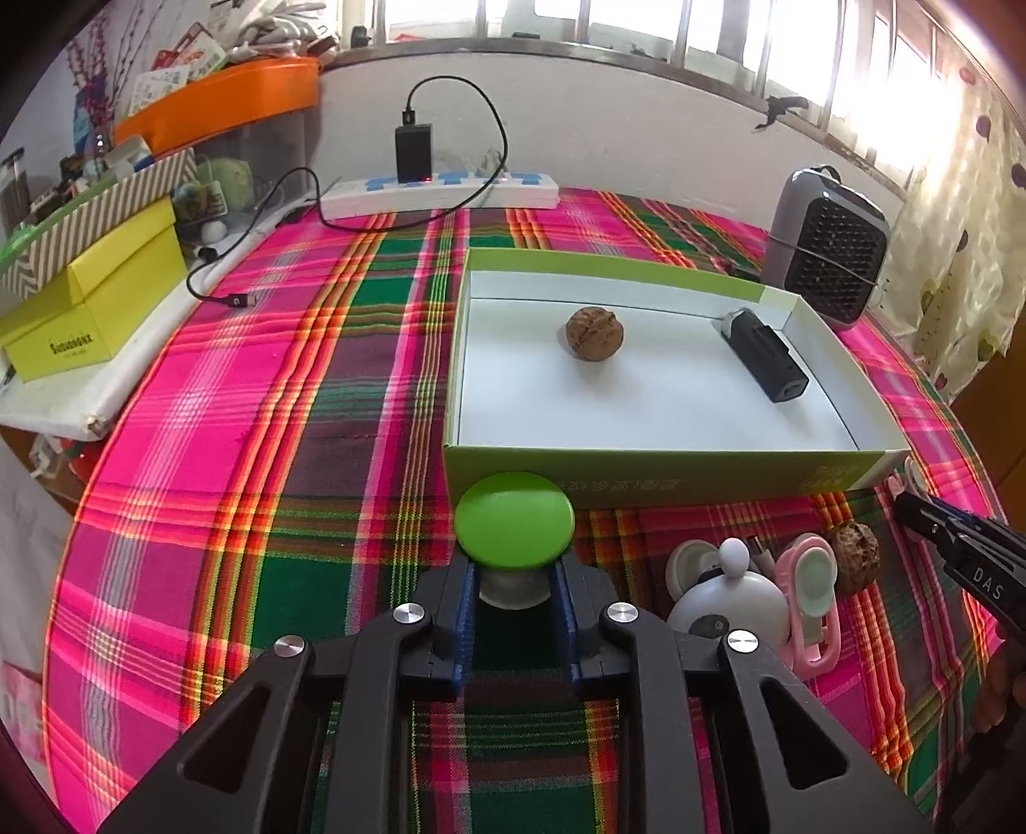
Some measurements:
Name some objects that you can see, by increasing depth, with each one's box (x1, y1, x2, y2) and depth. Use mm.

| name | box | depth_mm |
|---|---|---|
| white round plastic device | [668, 539, 790, 651] | 96 |
| green cardboard box lid | [443, 248, 909, 509] | 177 |
| brown walnut | [566, 307, 624, 361] | 183 |
| black charging cable | [185, 74, 509, 309] | 289 |
| black power adapter | [395, 107, 433, 183] | 314 |
| white power strip | [322, 171, 559, 220] | 330 |

